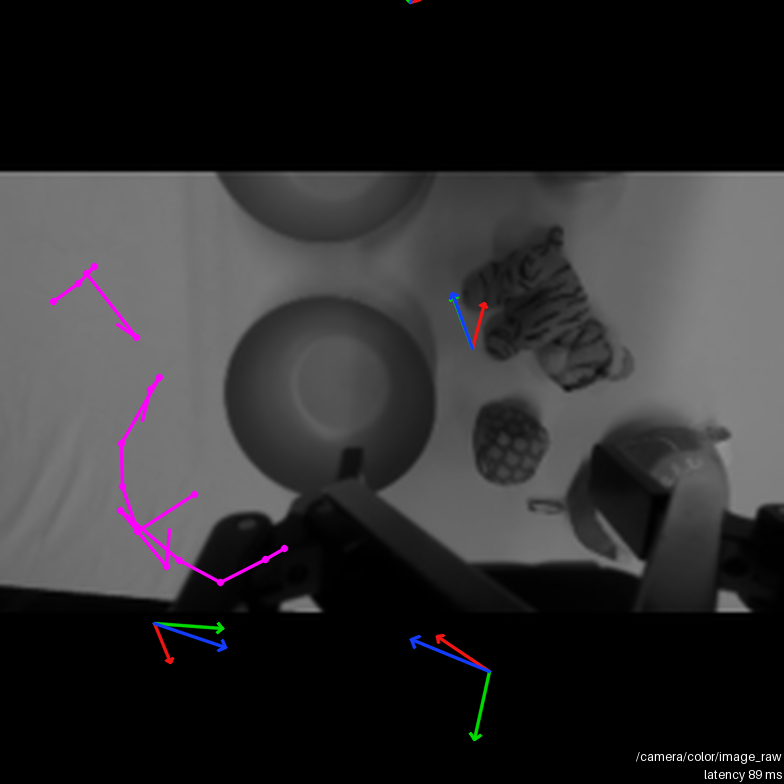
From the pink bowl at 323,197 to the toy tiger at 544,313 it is 21.0 cm.
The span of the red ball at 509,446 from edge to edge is 6.2 cm.
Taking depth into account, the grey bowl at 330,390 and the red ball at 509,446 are 17.3 cm apart.
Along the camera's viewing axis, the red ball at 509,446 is 35.9 cm out.
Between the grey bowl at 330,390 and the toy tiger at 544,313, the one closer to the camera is the toy tiger.
